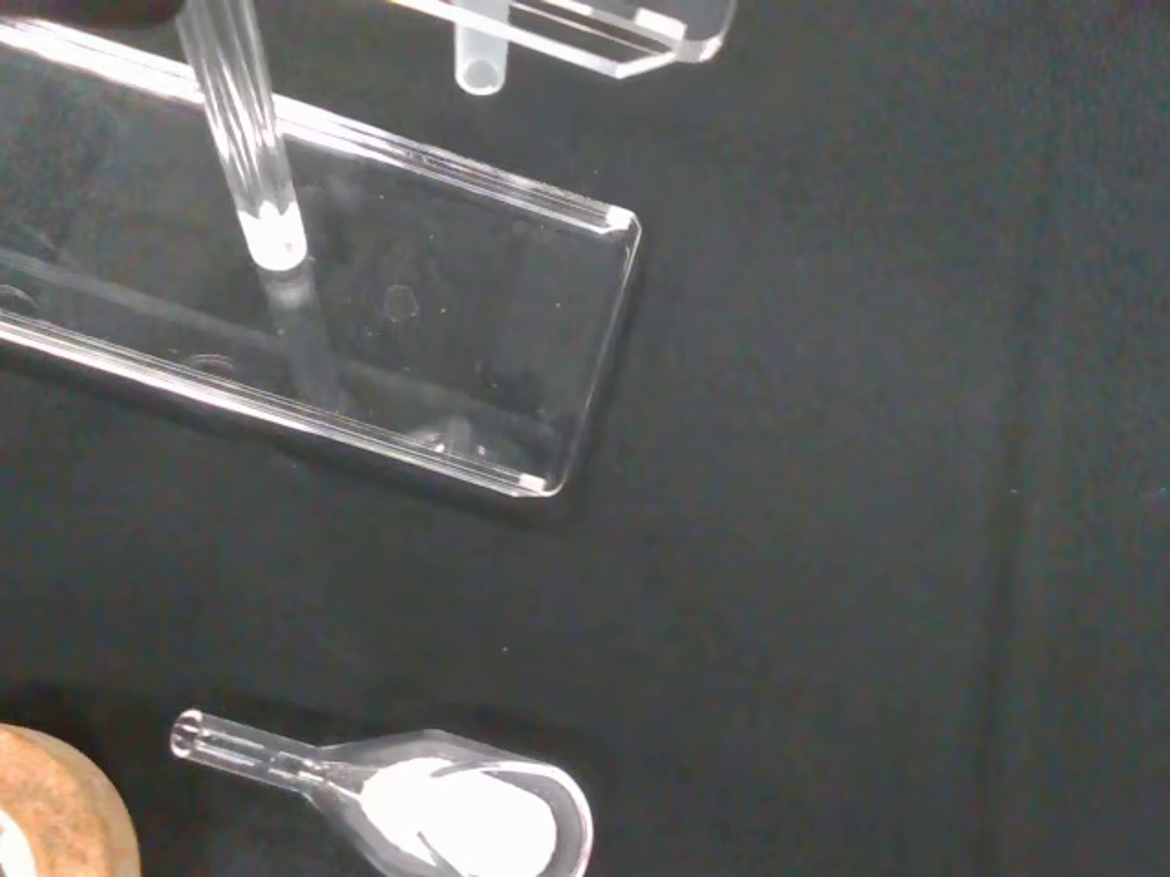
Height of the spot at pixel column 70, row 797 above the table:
27 mm
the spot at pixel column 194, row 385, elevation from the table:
0 mm
